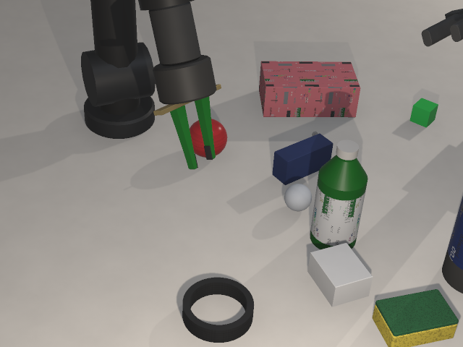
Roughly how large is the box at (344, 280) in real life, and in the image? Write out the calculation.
Physical size ~ 8.2 cm
Edges: (323, 249), (357, 298)
Size in the image = sqrt((357 - 323)**2 + (298 - 249)**2) = 60 px
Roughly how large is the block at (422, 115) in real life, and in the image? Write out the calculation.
Physical size ~ 4.7 cm
Edges: (419, 124), (428, 100)
Size in the image = sqrt((428 - 419)**2 + (124 - 100)**2) = 26 px
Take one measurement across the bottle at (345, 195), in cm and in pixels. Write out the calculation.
Physical size ~ 6.6 cm
Edges: (316, 192), (363, 198)
Size in the image = sqrt((363 - 316)**2 + (198 - 192)**2) = 47 px
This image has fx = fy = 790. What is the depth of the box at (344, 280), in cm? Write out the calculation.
Distance from the camera = focal length * physical size / size in the image = 790 * 8.2 / 60 = 108.0 cm
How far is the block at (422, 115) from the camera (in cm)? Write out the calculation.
Distance from the camera = focal length * physical size / size in the image = 790 * 4.7 / 26 = 142.8 cm
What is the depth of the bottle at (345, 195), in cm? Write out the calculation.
Distance from the camera = focal length * physical size / size in the image = 790 * 6.6 / 47 = 110.9 cm
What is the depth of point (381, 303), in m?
1.042
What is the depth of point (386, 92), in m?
1.528
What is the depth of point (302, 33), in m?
1.705
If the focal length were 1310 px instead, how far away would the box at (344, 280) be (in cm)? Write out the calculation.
Distance from the camera = focal length * physical size / size in the image = 1310 * 8.2 / 60 = 179.0 cm
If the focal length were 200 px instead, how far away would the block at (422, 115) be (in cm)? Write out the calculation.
Distance from the camera = focal length * physical size / size in the image = 200 * 4.7 / 26 = 36.2 cm
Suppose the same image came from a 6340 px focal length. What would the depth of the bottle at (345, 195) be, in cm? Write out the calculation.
Distance from the camera = focal length * physical size / size in the image = 6340 * 6.6 / 47 = 890.3 cm
